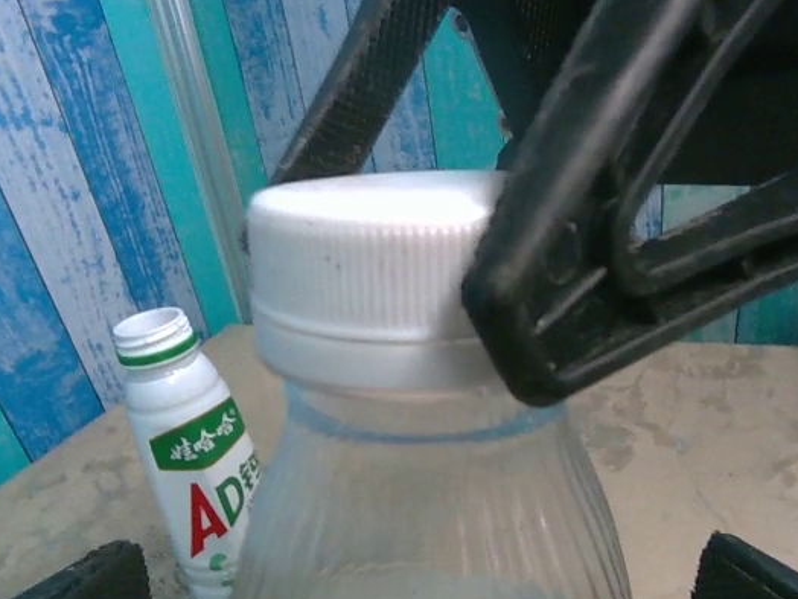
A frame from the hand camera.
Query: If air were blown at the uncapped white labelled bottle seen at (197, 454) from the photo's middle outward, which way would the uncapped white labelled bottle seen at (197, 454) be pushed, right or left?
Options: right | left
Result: left
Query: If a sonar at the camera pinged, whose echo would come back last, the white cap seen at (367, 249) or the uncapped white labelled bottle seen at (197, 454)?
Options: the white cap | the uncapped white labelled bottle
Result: the uncapped white labelled bottle
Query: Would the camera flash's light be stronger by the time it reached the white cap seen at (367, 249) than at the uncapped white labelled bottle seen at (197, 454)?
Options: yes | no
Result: yes
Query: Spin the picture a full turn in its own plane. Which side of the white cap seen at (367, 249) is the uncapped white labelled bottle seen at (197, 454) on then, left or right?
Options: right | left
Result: left
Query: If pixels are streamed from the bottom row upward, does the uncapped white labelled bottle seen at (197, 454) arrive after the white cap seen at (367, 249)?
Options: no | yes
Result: no
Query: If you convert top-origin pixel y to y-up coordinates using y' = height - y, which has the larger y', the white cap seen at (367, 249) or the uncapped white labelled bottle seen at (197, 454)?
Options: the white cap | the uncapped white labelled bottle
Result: the white cap
